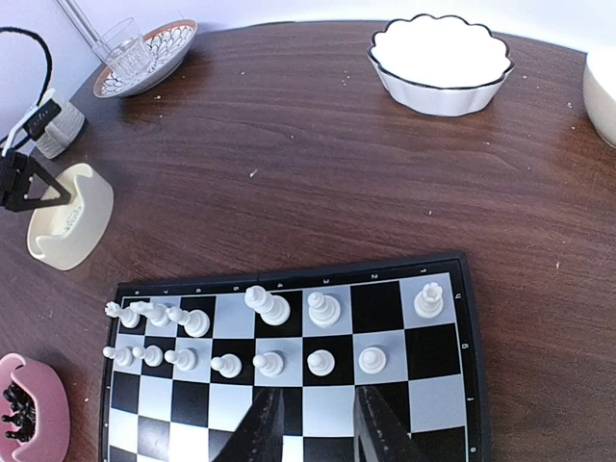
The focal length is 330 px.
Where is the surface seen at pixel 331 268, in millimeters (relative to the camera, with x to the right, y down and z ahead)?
(13, 26, 216)

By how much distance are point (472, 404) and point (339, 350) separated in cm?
8.7

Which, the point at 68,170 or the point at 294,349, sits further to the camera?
the point at 68,170

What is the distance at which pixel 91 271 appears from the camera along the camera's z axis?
28.9cm

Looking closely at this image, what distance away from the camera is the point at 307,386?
0.182m

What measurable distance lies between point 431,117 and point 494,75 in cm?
7.6

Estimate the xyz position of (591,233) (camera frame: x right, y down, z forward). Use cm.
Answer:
(21.9, 0.4, 19.1)

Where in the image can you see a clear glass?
(125, 42)

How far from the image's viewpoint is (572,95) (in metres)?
0.256

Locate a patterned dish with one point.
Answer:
[169, 48]

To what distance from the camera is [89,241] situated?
0.298 m

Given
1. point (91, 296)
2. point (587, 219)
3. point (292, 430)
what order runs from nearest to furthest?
point (292, 430), point (587, 219), point (91, 296)

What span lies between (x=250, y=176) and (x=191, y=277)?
105mm

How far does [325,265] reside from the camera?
234mm

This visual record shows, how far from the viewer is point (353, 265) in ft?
0.701

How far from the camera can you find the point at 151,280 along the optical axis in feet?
0.870

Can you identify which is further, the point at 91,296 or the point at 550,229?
the point at 91,296

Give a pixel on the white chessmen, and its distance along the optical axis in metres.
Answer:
[322, 307], 0.181 metres

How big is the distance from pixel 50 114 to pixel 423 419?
18.93 inches

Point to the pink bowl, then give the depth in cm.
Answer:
(48, 386), 21.2 cm

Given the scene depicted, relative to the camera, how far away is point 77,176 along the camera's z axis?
290mm

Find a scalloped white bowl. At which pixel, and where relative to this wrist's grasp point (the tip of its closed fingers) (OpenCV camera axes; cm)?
[438,87], offset (10.1, -17.0, 14.4)
